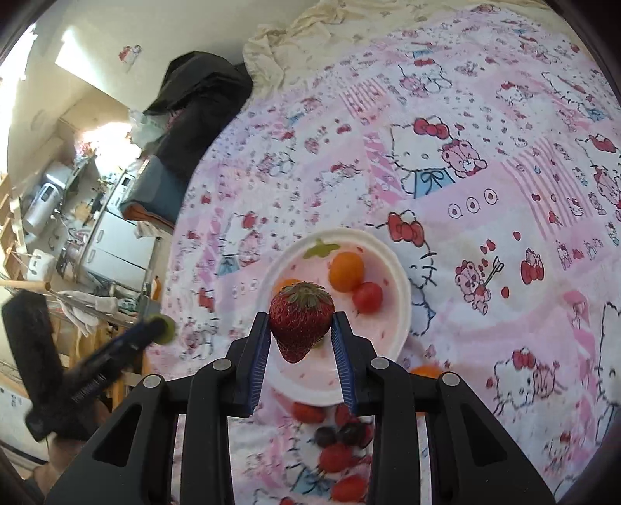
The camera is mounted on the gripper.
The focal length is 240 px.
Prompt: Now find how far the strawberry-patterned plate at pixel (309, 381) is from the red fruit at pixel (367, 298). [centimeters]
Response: 11.0 cm.

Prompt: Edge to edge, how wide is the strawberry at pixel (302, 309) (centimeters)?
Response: 3.5 cm.

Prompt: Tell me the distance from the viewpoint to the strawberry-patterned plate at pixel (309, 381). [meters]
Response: 0.237 m.

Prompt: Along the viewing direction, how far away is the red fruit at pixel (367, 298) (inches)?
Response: 8.9 in.

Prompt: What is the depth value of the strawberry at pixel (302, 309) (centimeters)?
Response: 11.1 cm.

